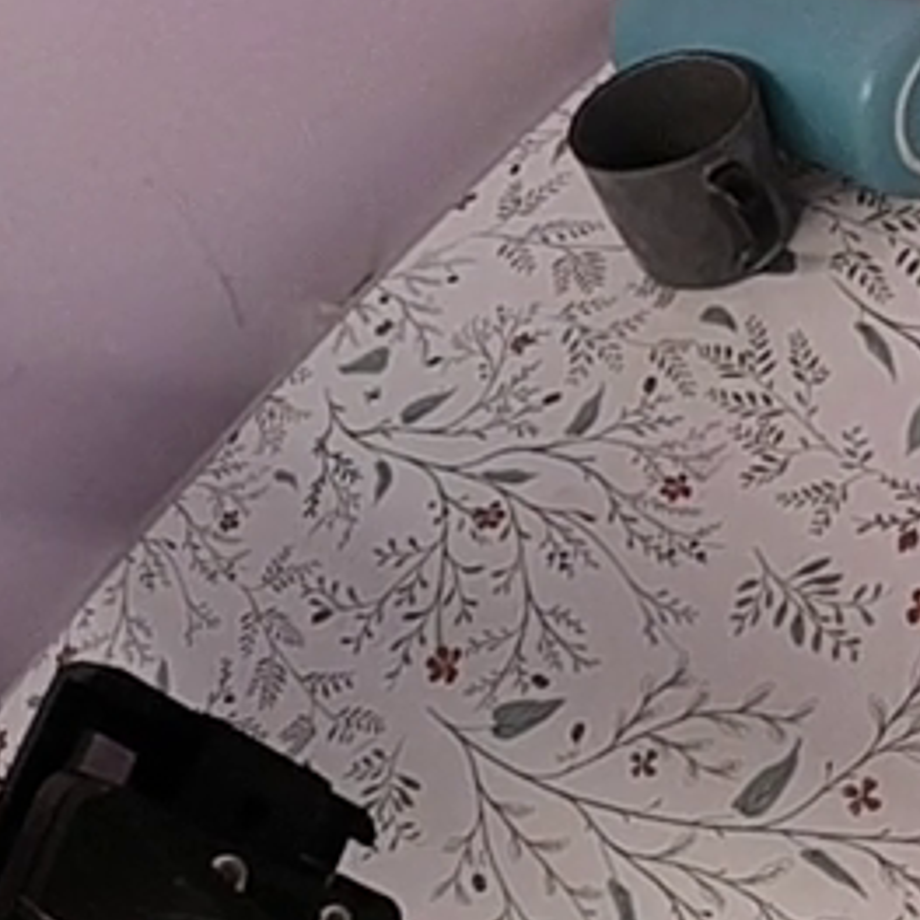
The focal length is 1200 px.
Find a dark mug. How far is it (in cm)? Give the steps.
Pixel: (704, 113)
Endpoints: (602, 200), (772, 144)
Size in pixels = sqrt((772 - 602)**2 + (200 - 144)**2) = 179 px
Real size ~ 8.1 cm
Distance = focal length * real size / size in pixels = 1200 * 8.1 / 179 = 54.3 cm
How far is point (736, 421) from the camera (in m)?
0.524
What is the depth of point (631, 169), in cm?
54.8
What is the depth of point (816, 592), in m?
0.469
